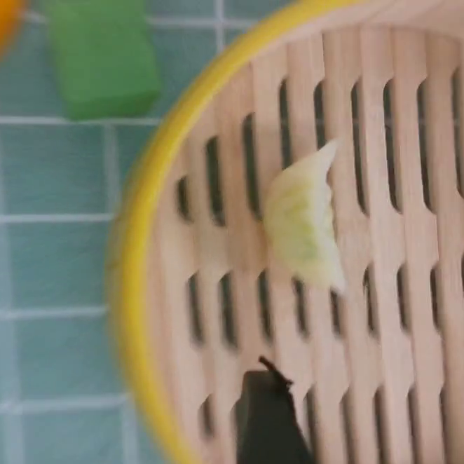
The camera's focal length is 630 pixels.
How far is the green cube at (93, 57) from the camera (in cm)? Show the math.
Real span: about 3.5 cm
Endpoints: (56, 65), (152, 46)
Span in pixels = sqrt((152 - 56)^2 + (65 - 46)^2) = 98 px
Depth = focal length * real span / span in pixels = 630 * 3.5 / 98 = 22.5 cm
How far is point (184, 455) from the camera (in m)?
0.21
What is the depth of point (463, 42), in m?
0.25
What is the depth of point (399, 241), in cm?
25.3
